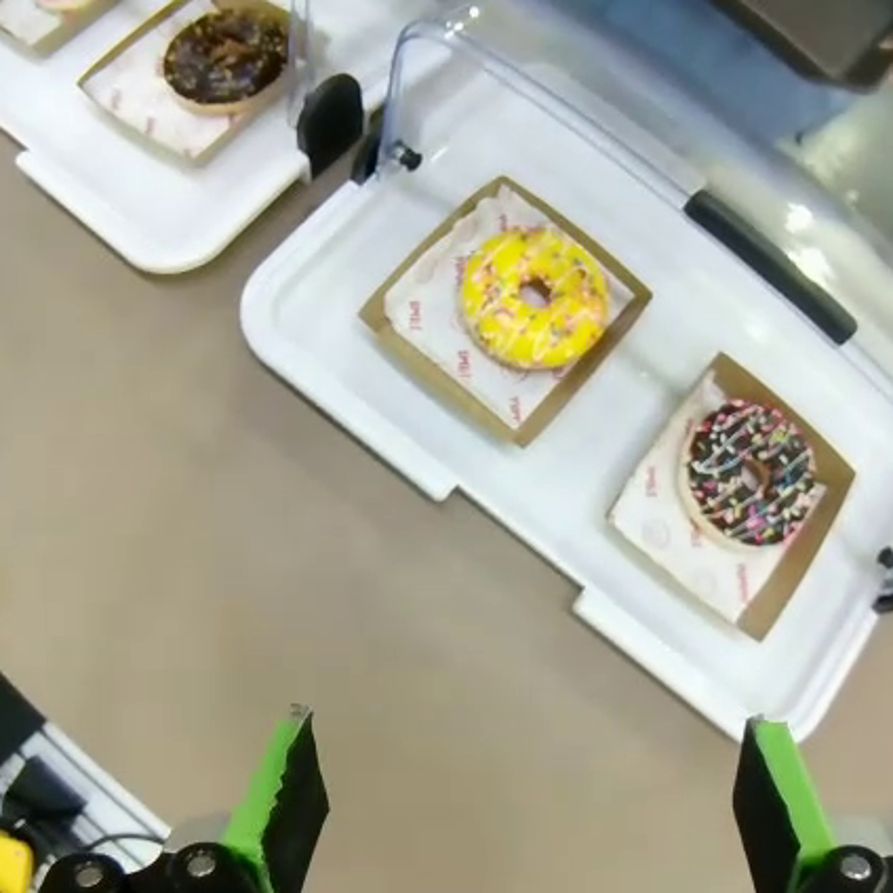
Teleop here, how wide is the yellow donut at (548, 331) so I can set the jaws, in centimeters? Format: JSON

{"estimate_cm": 9.1}

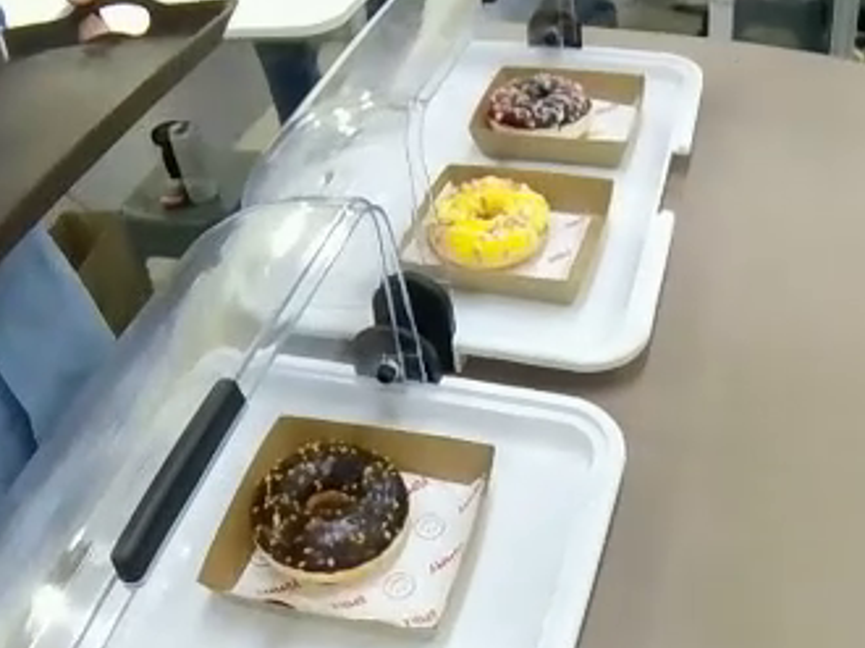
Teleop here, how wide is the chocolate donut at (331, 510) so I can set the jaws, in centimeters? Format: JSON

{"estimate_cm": 8.8}

